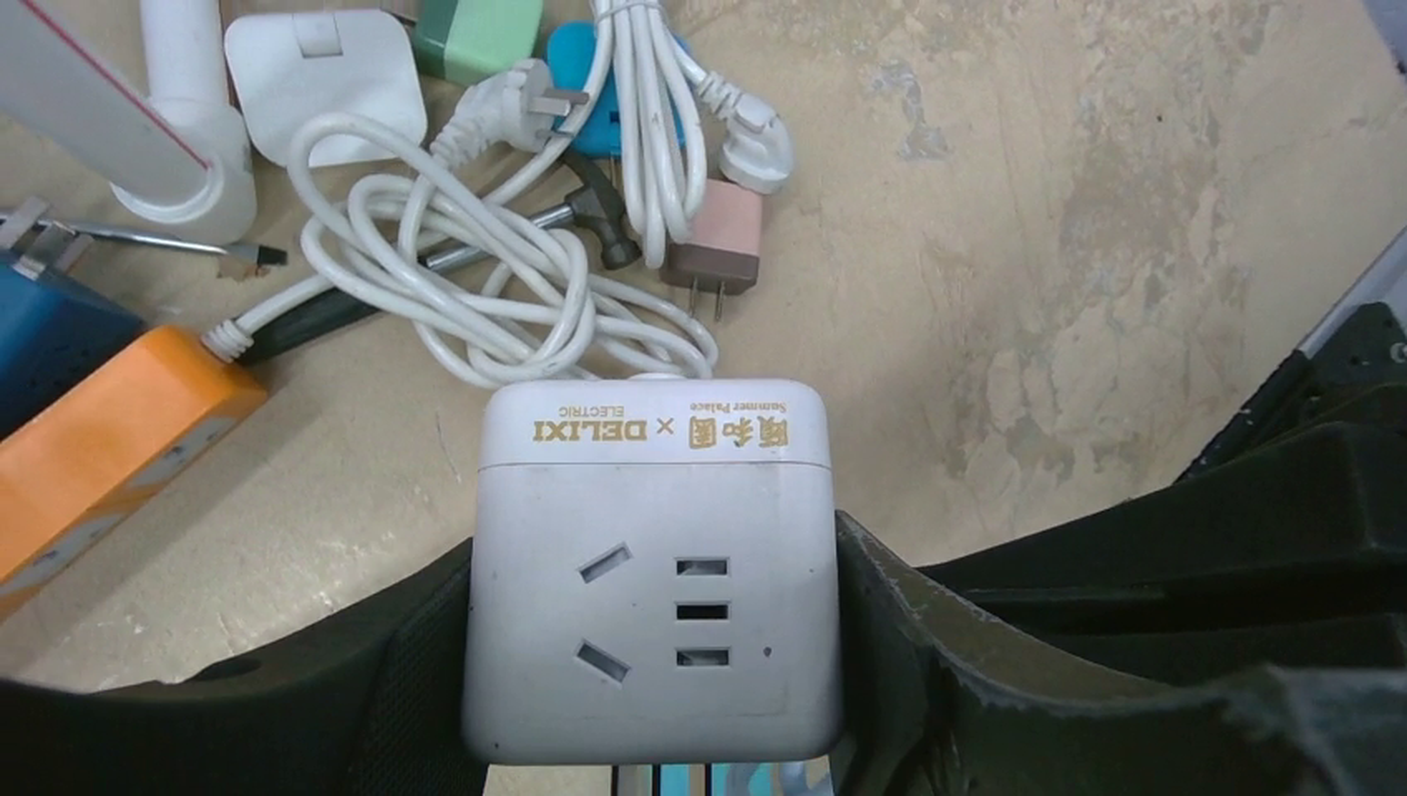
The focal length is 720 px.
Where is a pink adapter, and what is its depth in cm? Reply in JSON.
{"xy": [719, 241], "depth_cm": 31.2}
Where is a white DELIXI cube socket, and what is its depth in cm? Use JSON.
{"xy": [651, 481], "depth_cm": 10.7}
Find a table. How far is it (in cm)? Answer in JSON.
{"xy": [1079, 249], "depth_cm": 40.2}
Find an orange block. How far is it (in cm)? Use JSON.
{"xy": [100, 440], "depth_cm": 22.5}
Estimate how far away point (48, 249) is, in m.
0.242
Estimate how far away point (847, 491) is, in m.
0.355
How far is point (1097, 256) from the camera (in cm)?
40.5
